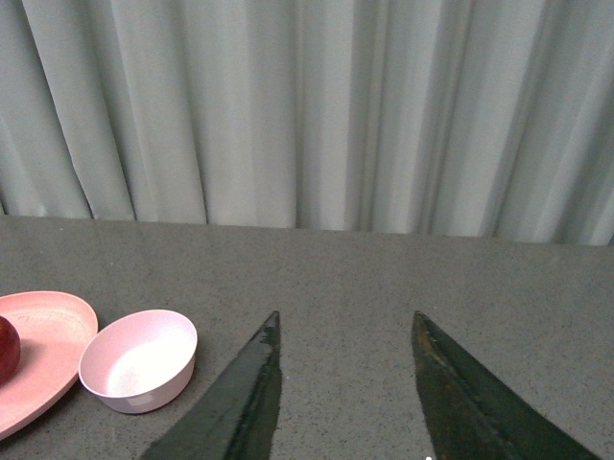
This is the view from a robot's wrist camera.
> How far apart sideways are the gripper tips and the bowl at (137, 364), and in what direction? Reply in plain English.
Looks like 20.7 cm to the left.
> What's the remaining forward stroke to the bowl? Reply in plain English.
Looks like 23.1 cm.
